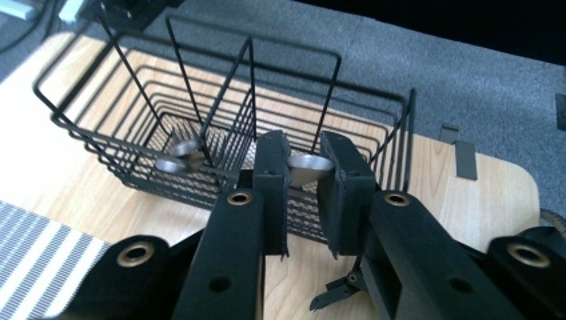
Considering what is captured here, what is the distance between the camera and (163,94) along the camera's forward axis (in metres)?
0.31

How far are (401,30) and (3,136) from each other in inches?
59.48

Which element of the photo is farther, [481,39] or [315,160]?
[481,39]

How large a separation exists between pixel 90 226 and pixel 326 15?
143.3cm

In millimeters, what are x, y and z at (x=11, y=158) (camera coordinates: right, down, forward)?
(-273, -2, 289)

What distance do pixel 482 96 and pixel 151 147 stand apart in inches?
54.55

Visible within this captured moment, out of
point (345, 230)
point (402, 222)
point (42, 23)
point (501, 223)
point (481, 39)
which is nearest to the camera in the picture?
point (402, 222)

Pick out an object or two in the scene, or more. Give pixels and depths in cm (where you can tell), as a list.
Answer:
- metal utensil [306, 166]: 9.5 cm
- wire basket [100, 140]

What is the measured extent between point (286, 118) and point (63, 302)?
0.26 m

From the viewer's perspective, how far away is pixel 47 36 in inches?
48.11

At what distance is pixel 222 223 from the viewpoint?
0.221 ft

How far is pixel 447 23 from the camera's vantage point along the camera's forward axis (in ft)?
3.79

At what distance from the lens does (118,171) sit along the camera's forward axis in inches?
9.18

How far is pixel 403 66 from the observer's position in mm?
1288

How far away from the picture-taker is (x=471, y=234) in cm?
27.7

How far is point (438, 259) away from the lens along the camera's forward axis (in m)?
0.06

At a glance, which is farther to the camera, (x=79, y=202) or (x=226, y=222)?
(x=79, y=202)

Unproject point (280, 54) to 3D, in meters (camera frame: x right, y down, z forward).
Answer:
(-0.010, -0.469, 1.277)
